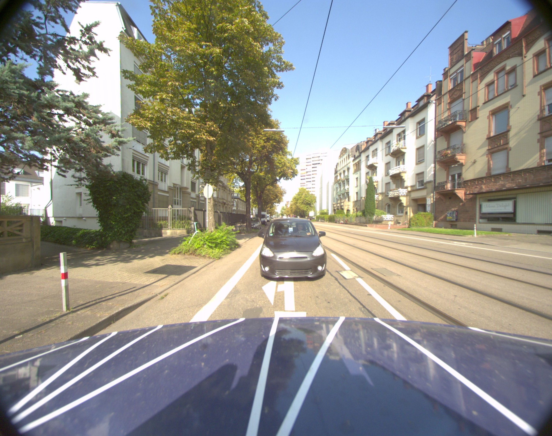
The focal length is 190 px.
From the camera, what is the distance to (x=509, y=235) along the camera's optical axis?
46.3 feet

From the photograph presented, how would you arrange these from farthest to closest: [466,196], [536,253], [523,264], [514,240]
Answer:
1. [466,196]
2. [514,240]
3. [536,253]
4. [523,264]

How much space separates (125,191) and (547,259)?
17459 mm

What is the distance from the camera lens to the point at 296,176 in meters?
33.5

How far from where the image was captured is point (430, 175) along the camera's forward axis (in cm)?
2396

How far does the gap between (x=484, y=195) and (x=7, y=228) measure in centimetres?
2908

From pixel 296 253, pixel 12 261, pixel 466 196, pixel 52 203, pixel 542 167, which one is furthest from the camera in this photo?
pixel 52 203

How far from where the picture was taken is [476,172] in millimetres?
18742

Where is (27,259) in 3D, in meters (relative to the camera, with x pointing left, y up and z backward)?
(6.52, -1.02, -5.06)

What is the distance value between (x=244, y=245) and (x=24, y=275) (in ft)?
26.4

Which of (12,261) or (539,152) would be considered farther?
(539,152)

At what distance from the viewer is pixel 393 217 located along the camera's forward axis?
3106 cm

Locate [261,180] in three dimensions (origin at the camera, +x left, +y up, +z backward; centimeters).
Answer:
(215, 550, -2706)

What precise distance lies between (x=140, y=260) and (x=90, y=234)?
4.18m

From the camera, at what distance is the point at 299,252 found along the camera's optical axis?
455 centimetres

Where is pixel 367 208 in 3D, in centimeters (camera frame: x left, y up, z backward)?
(-1355, 176, -2894)

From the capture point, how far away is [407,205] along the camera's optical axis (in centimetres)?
2793

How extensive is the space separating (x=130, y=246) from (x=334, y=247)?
956 cm

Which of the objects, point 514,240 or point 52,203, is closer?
point 514,240

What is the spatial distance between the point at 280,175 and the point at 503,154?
76.3 ft

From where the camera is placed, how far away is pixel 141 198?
340 inches

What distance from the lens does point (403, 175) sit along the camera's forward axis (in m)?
28.1

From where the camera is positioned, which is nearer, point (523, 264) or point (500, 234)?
point (523, 264)
